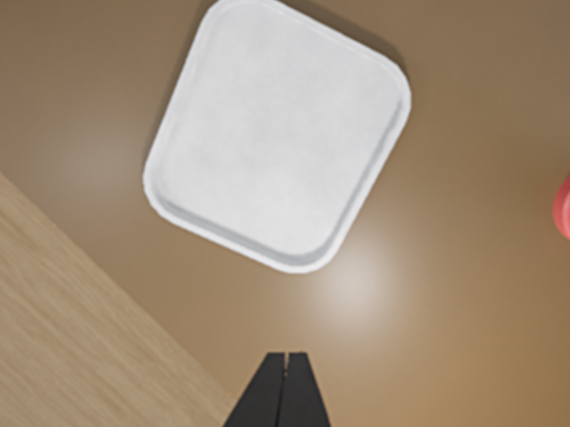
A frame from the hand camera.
Tell me the up/down offset of the tray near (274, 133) relative to the end effector's line of sight in the wrist image.
A) 1.9 in up
B) 1.9 in down
A)
Is pixel (338, 278) within 2 in of the gripper's line of approach?
A) Yes
B) No
B)
Depth estimate for the tray, please.
A) 24.7 in
B) 15.5 in
C) 39.5 in
D) 9.7 in
B)
How far away is pixel (492, 142) from the hand's fingertips?
A) 4.2 in
B) 9.0 in
C) 13.2 in
D) 6.1 in
C)
How far left or right of the fingertips is the tray?
A) 1.3 in left
B) 1.3 in right
A)
How far forward of the tool tip is pixel (338, 278), along the tool axis?
A) 16.6 in
B) 11.3 in
B)
